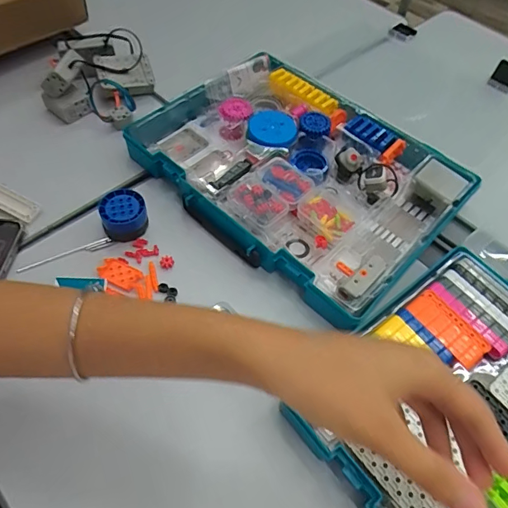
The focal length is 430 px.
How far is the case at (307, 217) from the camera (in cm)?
52.7
